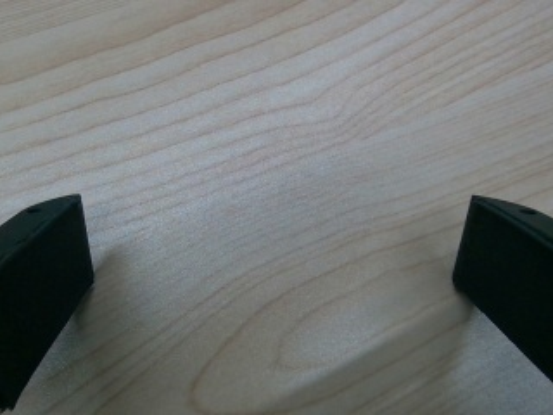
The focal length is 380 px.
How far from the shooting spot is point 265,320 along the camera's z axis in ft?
0.300

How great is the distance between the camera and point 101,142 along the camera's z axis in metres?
0.108

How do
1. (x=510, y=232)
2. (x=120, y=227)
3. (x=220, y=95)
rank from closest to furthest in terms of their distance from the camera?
(x=510, y=232)
(x=120, y=227)
(x=220, y=95)

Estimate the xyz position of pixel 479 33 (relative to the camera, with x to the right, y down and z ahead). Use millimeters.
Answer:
(70, -61, 137)

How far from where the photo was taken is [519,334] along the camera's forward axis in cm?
7.5

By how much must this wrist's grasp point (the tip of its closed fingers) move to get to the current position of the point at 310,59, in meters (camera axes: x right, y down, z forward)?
(0.012, -0.051, 0.015)

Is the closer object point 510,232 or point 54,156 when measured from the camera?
point 510,232

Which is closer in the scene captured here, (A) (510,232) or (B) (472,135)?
(A) (510,232)

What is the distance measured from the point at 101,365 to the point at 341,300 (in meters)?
0.060

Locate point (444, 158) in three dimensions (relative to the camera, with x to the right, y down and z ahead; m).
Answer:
(0.049, -0.014, 0.114)

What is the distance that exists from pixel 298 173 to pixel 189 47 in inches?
2.36

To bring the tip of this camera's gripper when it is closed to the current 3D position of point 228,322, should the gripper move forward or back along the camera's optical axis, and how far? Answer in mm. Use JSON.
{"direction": "back", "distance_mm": 22}

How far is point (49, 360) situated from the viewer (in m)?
0.083

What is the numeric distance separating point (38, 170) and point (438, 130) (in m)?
0.119

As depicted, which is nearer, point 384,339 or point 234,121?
point 384,339

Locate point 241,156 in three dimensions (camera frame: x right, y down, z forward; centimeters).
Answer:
(-1.1, -1.5, 10.9)

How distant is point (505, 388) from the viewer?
90 millimetres

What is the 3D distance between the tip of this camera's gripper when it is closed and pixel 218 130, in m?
0.030

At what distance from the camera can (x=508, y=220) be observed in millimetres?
74

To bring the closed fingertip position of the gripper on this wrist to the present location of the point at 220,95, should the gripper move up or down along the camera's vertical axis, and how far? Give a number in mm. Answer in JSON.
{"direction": "up", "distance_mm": 37}

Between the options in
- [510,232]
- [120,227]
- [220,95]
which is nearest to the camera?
[510,232]

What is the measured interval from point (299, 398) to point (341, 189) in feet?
0.179

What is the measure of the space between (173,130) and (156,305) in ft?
0.170

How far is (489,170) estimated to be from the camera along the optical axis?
114 mm

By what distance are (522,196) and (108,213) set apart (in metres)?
0.116

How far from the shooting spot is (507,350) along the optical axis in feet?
0.307

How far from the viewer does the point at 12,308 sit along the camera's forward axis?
0.186 ft
